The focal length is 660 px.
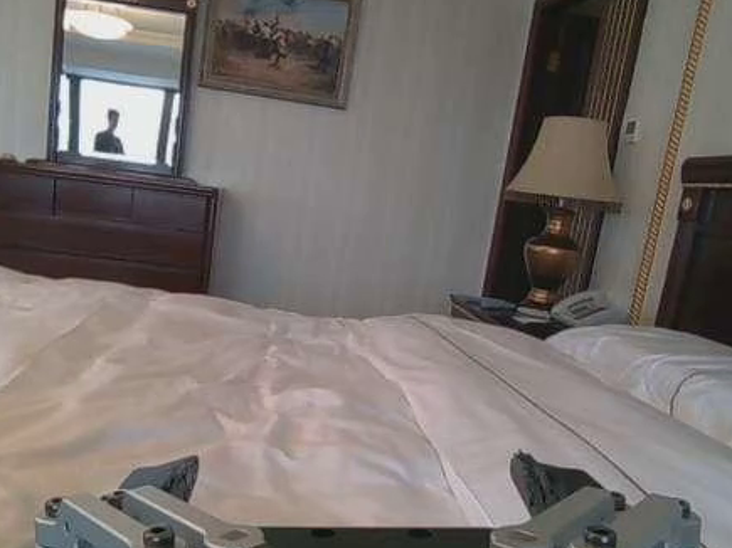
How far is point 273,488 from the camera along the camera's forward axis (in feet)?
2.405

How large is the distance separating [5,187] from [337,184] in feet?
5.645

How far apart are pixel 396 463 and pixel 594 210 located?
2.214 metres

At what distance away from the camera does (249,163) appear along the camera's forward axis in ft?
12.133

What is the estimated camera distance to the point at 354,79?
147.14 inches

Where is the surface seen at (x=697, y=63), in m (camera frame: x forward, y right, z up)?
(2.315, 1.106, 0.705)

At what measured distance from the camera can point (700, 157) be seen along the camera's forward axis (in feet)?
6.888

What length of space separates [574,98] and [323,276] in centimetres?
168.3

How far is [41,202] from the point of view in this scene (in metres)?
3.059

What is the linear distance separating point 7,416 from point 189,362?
1.346 feet

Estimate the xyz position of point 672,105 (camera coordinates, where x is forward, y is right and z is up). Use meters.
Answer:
(2.415, 1.071, 0.591)

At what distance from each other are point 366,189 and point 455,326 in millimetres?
2359

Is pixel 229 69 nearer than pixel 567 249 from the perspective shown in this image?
No

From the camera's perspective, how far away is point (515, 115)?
12.726ft

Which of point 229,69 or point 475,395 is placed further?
point 229,69

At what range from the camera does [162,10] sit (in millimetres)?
3470

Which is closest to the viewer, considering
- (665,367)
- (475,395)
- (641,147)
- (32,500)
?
(32,500)

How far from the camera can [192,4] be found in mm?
3482

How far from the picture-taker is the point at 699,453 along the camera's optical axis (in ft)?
2.723

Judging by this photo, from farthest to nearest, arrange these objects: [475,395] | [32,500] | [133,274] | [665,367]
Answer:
1. [133,274]
2. [665,367]
3. [475,395]
4. [32,500]

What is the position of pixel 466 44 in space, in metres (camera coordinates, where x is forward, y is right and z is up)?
(3.819, 0.560, 1.286)

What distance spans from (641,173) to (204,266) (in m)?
1.983

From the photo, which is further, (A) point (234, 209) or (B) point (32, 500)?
(A) point (234, 209)
